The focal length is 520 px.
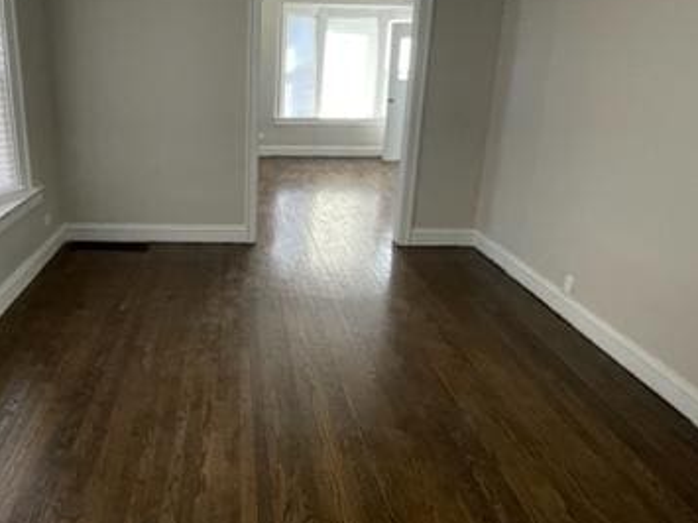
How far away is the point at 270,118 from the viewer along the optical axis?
7.41 metres

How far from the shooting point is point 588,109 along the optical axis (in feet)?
10.2

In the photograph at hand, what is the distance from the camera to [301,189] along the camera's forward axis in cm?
596

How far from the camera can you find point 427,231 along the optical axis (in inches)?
173

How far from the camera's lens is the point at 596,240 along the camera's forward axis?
3.14 m

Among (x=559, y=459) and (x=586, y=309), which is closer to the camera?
(x=559, y=459)

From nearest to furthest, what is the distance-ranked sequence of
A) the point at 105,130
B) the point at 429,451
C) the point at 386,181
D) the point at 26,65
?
the point at 429,451, the point at 26,65, the point at 105,130, the point at 386,181

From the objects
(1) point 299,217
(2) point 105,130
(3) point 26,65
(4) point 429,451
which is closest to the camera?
(4) point 429,451

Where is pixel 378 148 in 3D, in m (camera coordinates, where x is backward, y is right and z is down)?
(-8.01, 0.39, -1.77)

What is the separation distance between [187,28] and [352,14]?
4456 mm

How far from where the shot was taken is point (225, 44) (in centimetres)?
355

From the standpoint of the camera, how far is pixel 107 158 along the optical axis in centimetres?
367

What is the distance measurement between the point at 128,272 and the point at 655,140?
10.1 ft

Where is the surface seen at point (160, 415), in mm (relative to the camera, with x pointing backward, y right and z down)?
(-2178, -807, 637)

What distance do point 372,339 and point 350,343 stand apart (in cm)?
13

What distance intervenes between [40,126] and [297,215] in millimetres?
2500

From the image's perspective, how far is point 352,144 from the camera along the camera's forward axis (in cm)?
788

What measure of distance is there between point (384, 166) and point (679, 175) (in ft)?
16.6

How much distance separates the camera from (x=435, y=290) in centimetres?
367

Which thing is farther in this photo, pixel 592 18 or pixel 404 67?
pixel 404 67

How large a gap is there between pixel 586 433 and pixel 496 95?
2.51m

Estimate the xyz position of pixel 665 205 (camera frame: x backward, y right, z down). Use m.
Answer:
(-2.67, 1.39, -0.29)

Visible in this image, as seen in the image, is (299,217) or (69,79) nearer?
(69,79)
